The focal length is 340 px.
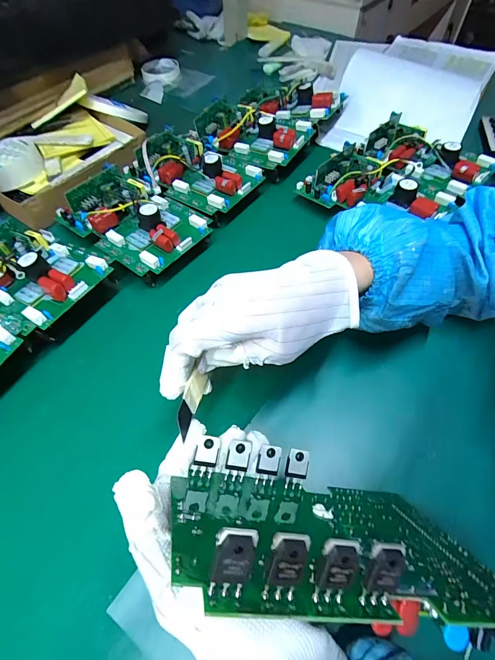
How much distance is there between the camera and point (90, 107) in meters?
0.549

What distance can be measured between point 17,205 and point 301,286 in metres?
0.397

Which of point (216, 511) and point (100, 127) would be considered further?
point (100, 127)

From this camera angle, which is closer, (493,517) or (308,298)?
(308,298)

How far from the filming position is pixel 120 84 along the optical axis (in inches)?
27.06

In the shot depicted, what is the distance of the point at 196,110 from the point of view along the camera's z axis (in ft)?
2.232

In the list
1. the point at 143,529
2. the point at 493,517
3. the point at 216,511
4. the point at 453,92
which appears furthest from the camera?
the point at 453,92

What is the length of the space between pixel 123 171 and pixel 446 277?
0.446m

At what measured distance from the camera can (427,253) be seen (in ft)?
0.899

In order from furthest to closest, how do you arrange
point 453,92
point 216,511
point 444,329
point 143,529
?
1. point 453,92
2. point 444,329
3. point 216,511
4. point 143,529

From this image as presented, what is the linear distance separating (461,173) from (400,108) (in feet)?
0.909

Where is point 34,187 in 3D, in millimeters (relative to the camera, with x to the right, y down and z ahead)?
(-301, -201, 479)

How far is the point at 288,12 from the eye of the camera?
90.1cm

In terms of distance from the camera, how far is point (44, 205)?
1.438 ft

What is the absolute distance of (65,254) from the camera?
0.386 meters

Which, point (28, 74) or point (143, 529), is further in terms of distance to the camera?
point (28, 74)

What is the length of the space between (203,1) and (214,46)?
14.7 cm

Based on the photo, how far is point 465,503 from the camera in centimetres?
28.2

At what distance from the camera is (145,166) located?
46.5cm

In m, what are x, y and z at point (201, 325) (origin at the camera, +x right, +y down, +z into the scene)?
(-0.030, -0.003, 0.217)

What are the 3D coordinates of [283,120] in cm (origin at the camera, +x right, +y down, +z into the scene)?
(5.7, -33.1, 53.7)

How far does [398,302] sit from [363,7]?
3.056 ft

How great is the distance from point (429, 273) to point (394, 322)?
0.157ft
